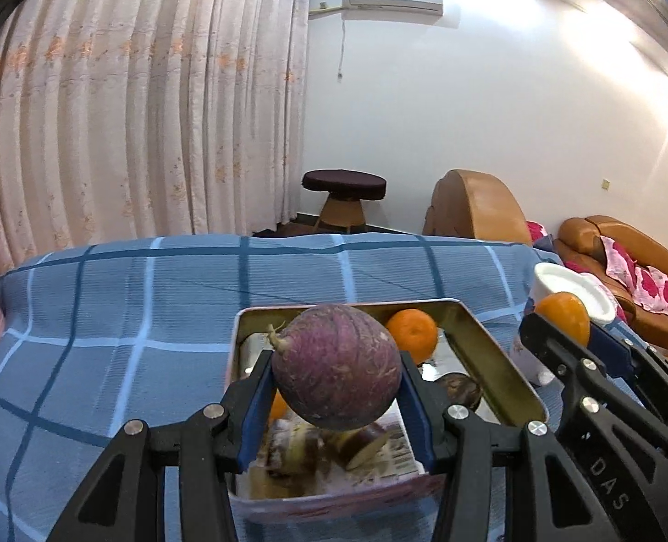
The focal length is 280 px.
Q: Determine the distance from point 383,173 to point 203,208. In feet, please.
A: Roughly 5.1 ft in a straight line.
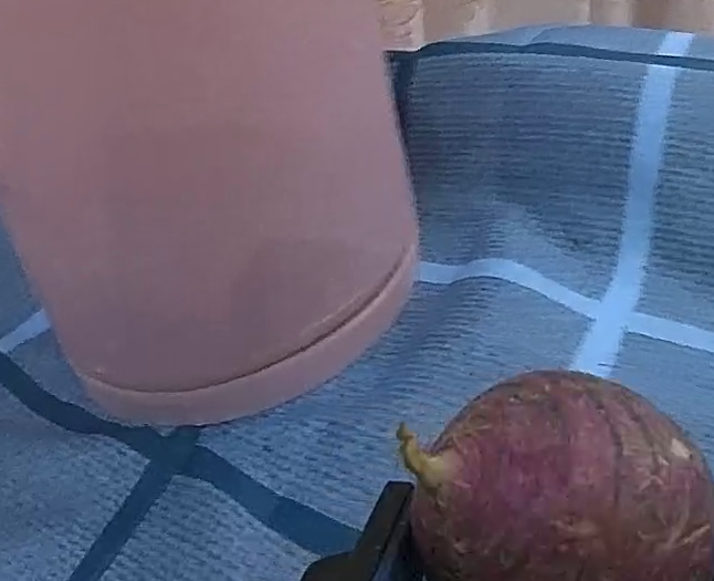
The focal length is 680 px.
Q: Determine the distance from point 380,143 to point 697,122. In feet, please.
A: Roughly 0.3 ft in a straight line.
